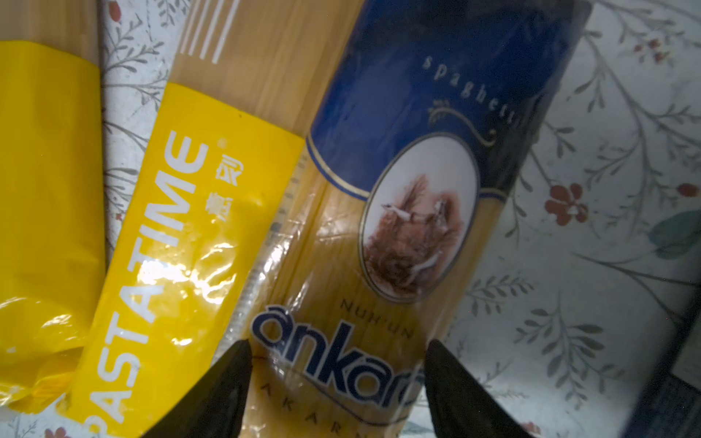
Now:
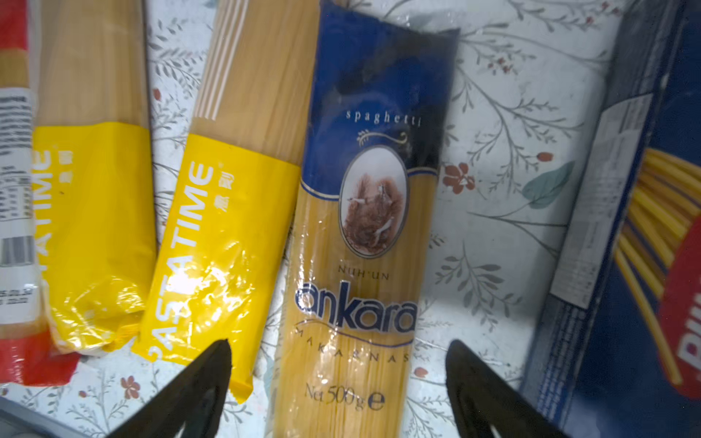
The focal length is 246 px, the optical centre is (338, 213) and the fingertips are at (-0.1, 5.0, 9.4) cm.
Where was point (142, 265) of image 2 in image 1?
[79, 281]
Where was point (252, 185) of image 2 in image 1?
[272, 184]
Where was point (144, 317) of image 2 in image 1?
[81, 366]
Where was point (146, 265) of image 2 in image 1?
[86, 281]
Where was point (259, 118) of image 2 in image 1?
[295, 73]
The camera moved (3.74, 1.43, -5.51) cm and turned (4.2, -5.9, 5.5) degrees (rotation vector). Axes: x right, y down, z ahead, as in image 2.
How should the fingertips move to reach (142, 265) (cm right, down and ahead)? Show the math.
In image 1: (79, 281)
Lens distortion: small
Corrected for the turn = (79, 281) rotated by (-4.2, 5.9, -5.5) degrees = (129, 315)
Shift in y = 315 - 265 = 50 px
Pixels from centre = 315 - 213 = 102 px
Depth = (focal length × move down - pixels from centre × move ahead) / shift = (246 × 1.43 - 102 × (-5.51)) / 50 = (351.78 - (-562.02)) / 50 = 913.8 / 50 = 18.3 cm
Right of the camera ≈ -14.6 cm
Down from the camera ≈ 3.7 cm
From the fingertips = (right, down, depth) - fingertips = (-14.6, 3.7, 18.3) - (-0.1, 5.0, 9.4) = (-14.5, -1.3, 8.9) cm
Between the fingers? no
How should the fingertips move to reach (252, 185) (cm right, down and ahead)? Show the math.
In image 1: (272, 184)
Lens distortion: small
Corrected for the turn = (272, 184) rotated by (-4.2, 5.9, -5.5) degrees = (297, 208)
Shift in x = 297 - 252 = 45 px
Pixels from centre = 297 - 338 = -41 px
Depth = (focal length × move right - pixels from centre × move ahead) / shift = (246 × 3.74 - (-41) × (-5.51)) / 45 = (920.04 - 225.91) / 45 = 694.13 / 45 = 15.4 cm
Right of the camera ≈ -5.4 cm
Down from the camera ≈ -1.6 cm
From the fingertips = (right, down, depth) - fingertips = (-5.4, -1.6, 15.4) - (-0.1, 5.0, 9.4) = (-5.3, -6.6, 6.0) cm
Between the fingers? no
